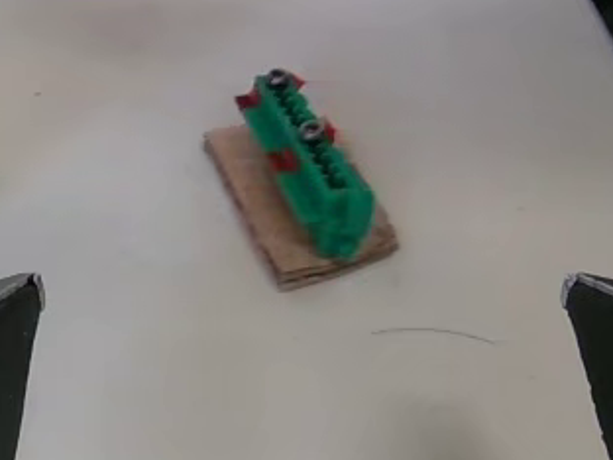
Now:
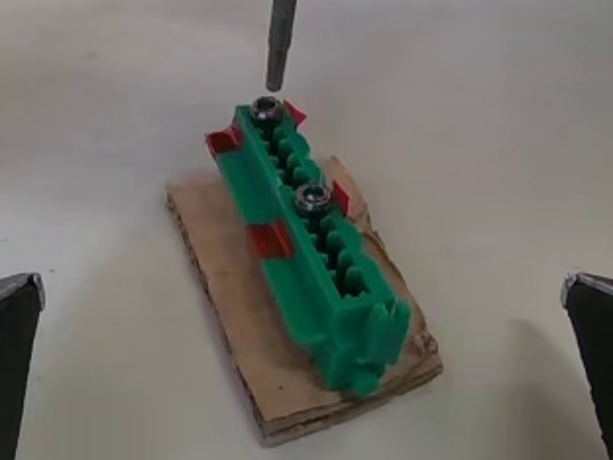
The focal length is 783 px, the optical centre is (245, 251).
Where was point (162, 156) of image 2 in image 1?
[197, 115]
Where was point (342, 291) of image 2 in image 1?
[331, 187]
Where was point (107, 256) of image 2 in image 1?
[164, 180]
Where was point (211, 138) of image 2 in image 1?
[238, 99]
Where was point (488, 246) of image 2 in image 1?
[433, 174]
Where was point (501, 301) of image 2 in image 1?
[442, 208]
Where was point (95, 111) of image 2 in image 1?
[145, 85]
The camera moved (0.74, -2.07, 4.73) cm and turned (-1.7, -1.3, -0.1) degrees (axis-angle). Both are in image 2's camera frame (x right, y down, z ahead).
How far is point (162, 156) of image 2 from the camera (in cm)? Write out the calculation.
Same point in image 1: (197, 115)
Lens distortion: small
With the camera's turn undone = (197, 115) rotated by (1.7, 1.3, 0.1) degrees = (215, 91)
Shift in y = 91 − 156 = -65 px
Pixels from centre = 91 − 251 = -160 px
Depth = (focal length × move down − pixels from centre × move ahead) ÷ shift = (783 × (-2.07) − (-160) × 4.73) ÷ (-65) = (-1620.81 − (-756.8)) ÷ (-65) = -864.01 ÷ (-65) = 13.3 cm
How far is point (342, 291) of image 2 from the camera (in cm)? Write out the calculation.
Same point in image 1: (331, 187)
Lens distortion: small
With the camera's turn undone = (331, 187) rotated by (1.7, 1.3, 0.1) degrees = (349, 164)
Shift in y = 164 − 291 = -127 px
Pixels from centre = 164 − 251 = -87 px
Depth = (focal length × move down − pixels from centre × move ahead) ÷ shift = (783 × (-2.07) − (-87) × 4.73) ÷ (-127) = (-1620.81 − (-411.51)) ÷ (-127) = -1209.3 ÷ (-127) = 9.5 cm
